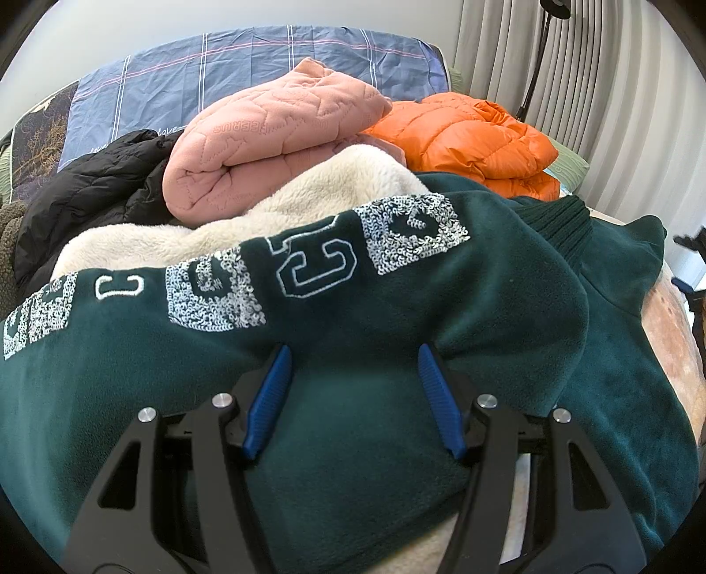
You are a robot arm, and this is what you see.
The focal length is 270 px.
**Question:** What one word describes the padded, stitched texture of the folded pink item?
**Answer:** Quilted

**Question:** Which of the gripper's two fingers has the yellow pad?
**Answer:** Neither; both pads are blue

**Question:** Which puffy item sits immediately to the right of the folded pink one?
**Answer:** The orange puffy item

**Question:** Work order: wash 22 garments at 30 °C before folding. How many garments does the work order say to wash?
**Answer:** The work order says to wash 22 garments.

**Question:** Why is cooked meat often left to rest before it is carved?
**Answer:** Resting helps the meat keep its juices when it is cut.

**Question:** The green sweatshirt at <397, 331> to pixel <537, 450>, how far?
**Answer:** 7.0 cm

